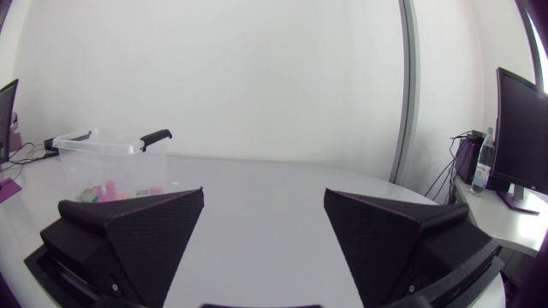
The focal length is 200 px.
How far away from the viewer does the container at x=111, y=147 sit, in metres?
around 0.256 m

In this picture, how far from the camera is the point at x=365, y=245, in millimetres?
around 61 mm

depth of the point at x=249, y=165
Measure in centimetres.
around 75.1 cm

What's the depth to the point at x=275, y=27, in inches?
around 27.6 in

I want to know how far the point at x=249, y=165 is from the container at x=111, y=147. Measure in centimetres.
around 53.9 cm

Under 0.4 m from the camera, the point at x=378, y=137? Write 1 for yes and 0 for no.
0

